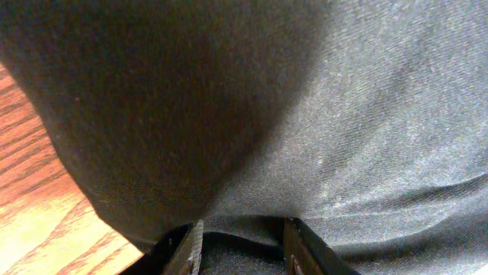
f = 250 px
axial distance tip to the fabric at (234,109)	1 cm
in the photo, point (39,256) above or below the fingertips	below
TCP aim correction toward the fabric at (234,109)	0 cm left, 4 cm up
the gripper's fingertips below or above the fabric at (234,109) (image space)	below
